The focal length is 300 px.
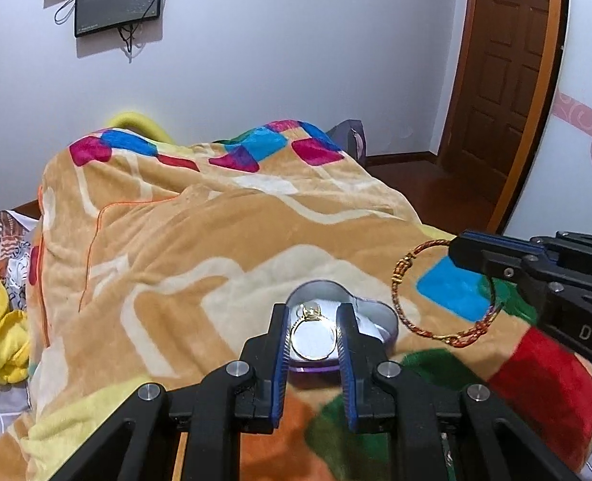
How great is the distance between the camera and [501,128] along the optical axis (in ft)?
4.67

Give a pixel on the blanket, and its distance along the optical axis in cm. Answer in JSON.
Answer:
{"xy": [200, 256], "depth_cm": 31.3}

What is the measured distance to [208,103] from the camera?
4.168 ft

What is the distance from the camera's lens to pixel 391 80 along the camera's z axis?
5.171 feet

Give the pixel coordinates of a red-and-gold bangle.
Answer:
(446, 296)

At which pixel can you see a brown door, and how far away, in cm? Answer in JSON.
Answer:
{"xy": [513, 70], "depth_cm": 119.0}

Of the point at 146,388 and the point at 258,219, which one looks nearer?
the point at 146,388

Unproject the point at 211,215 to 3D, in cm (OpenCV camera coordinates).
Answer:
(-10.4, -3.0, 34.9)

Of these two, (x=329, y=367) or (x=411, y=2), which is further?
(x=411, y=2)

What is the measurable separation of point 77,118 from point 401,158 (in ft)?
6.82

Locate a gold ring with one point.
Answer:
(313, 336)

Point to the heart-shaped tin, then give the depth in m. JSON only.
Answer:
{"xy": [374, 314], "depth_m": 0.241}

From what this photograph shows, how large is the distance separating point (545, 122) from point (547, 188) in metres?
0.26

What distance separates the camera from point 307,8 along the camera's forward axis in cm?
112.9

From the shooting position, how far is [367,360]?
83 mm

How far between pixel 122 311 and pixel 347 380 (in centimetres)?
25.7

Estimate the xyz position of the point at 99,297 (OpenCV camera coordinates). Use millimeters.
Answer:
(-235, 67, 288)

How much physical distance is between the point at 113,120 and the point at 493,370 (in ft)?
4.93

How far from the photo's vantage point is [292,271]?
1.045 ft

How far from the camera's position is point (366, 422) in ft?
0.21

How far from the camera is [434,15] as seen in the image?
1.35m

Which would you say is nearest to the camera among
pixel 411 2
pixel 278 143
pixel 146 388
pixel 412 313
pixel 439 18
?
pixel 146 388
